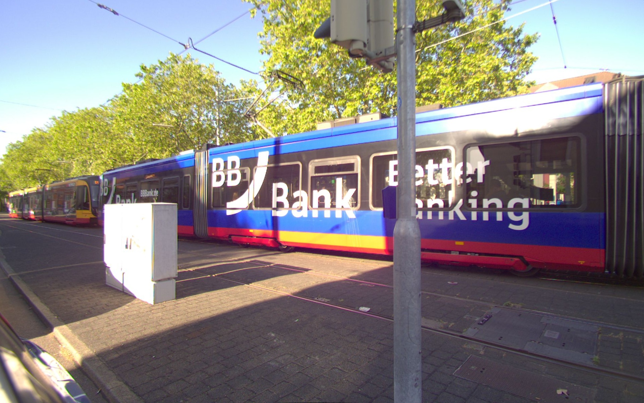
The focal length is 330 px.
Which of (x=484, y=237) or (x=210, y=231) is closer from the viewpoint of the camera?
(x=484, y=237)

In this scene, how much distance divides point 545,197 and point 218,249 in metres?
8.86

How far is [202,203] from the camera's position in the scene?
1166cm

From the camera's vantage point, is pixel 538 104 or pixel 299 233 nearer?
pixel 538 104

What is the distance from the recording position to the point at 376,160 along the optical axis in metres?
7.60

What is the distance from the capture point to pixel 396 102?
1.85 m

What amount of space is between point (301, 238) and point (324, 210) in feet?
3.58

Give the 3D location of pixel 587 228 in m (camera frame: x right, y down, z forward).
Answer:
(4.33, 0.43, 5.35)

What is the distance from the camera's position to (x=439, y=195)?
6.93 meters

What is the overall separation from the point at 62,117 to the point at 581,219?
63.0 m

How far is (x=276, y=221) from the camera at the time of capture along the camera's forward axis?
936 centimetres

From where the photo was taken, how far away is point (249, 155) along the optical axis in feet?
33.1

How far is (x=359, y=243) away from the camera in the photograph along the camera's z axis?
7816 mm

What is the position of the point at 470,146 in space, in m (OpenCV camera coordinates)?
(2.92, -1.00, 6.37)

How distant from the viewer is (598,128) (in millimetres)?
5299

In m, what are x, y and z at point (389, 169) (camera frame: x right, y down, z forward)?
(1.60, -0.68, 7.42)

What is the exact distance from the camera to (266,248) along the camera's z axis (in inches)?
405

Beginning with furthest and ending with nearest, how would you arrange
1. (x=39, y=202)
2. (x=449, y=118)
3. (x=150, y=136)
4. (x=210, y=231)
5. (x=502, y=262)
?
1. (x=39, y=202)
2. (x=150, y=136)
3. (x=210, y=231)
4. (x=449, y=118)
5. (x=502, y=262)

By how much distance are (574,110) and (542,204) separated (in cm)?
156

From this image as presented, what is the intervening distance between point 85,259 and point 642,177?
38.7 feet

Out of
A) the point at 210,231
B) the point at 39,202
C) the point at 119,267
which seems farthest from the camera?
the point at 39,202

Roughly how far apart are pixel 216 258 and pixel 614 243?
997cm

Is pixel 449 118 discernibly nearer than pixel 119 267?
Yes
